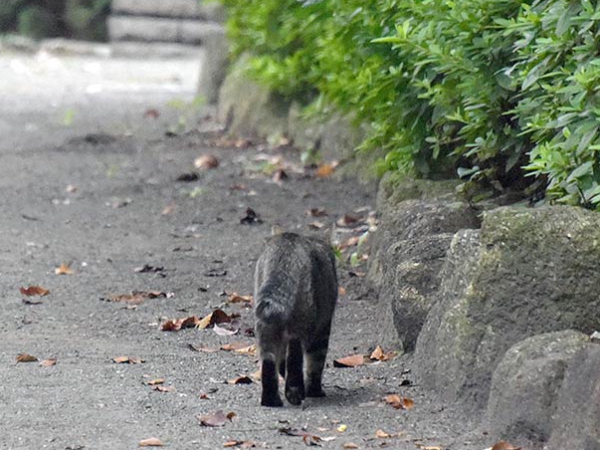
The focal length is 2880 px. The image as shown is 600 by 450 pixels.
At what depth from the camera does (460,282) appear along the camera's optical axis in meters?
11.6

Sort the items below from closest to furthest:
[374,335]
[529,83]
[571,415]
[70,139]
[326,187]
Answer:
1. [571,415]
2. [529,83]
3. [374,335]
4. [326,187]
5. [70,139]

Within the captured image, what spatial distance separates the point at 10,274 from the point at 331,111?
6341 millimetres

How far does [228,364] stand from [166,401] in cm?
143

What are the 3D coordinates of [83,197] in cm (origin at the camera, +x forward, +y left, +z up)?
(2210, 166, 21)

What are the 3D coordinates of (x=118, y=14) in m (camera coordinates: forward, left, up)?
(43.51, 2.73, 3.17)

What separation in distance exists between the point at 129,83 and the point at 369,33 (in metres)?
20.1

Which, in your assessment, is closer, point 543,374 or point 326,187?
point 543,374

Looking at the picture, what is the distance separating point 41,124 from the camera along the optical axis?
1166 inches

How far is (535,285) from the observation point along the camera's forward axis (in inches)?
433

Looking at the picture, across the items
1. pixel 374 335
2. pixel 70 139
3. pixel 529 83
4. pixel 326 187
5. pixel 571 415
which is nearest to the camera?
pixel 571 415

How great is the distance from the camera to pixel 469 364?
1128 cm

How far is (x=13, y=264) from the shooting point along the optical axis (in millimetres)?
17628

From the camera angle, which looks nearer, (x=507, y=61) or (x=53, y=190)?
(x=507, y=61)

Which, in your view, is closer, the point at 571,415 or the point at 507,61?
the point at 571,415

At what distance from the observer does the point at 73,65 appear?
41706mm

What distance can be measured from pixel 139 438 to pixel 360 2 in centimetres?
778

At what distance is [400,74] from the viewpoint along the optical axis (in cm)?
1550

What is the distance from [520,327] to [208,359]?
8.29 feet

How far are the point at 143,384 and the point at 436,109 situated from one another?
3216mm

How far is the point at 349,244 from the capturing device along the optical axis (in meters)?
17.7

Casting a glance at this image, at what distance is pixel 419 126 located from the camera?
15.6 metres

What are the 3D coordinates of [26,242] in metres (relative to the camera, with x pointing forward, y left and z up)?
(18.97, 1.80, -0.11)
